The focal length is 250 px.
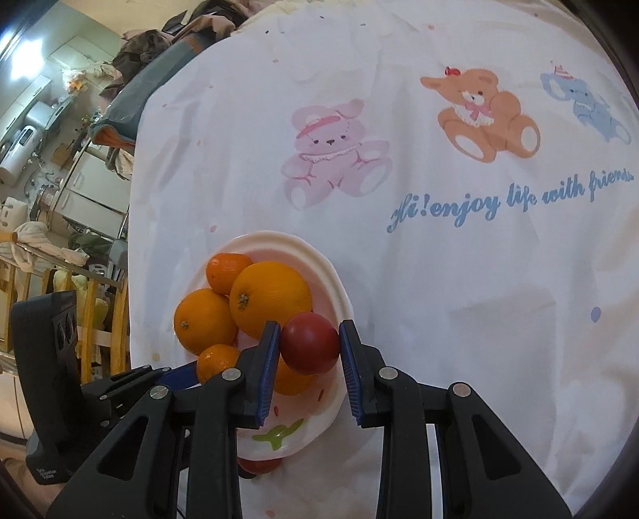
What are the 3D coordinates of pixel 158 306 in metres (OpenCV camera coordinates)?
(-0.192, 0.052, 0.267)

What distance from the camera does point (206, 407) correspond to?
61 millimetres

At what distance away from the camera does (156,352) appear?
0.25 metres

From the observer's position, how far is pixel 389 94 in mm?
204

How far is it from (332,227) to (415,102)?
0.493 feet

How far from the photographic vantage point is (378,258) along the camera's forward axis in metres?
0.17

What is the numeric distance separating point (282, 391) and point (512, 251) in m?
0.18

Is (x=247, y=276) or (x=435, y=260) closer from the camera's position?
(x=435, y=260)

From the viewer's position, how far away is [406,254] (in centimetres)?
15.4

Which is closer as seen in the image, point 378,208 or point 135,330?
point 378,208

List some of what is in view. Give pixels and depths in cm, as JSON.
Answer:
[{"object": "pink bear", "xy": [335, 151], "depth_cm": 22.1}, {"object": "red tomato", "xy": [309, 343], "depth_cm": 10.8}, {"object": "orange bear", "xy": [483, 111], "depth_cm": 15.1}]

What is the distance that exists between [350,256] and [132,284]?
1.222 ft

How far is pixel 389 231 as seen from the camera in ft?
0.56

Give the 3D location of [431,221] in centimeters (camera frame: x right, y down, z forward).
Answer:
(8.3, -3.0, 15.2)

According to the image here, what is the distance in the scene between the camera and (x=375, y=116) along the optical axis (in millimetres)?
209

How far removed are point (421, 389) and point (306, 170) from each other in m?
0.22

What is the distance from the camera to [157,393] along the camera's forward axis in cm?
6.3

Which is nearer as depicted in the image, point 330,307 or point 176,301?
point 330,307
